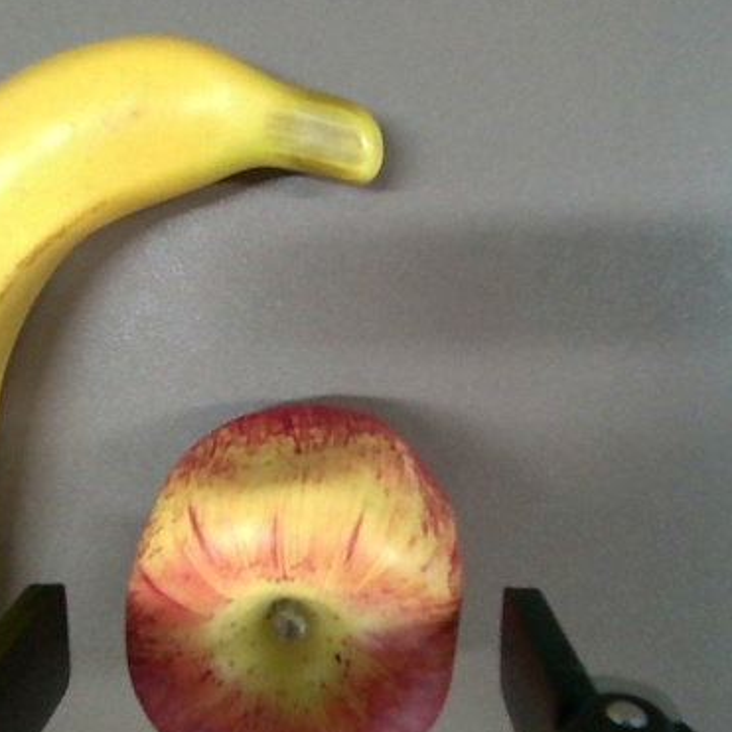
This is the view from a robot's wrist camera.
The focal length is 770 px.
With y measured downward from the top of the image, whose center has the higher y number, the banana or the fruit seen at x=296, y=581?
the fruit
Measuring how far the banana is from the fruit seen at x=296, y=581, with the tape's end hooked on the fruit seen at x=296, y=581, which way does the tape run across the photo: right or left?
left
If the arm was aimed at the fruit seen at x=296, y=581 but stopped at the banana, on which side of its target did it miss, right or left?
left
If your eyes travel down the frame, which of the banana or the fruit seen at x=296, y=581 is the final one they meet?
the fruit
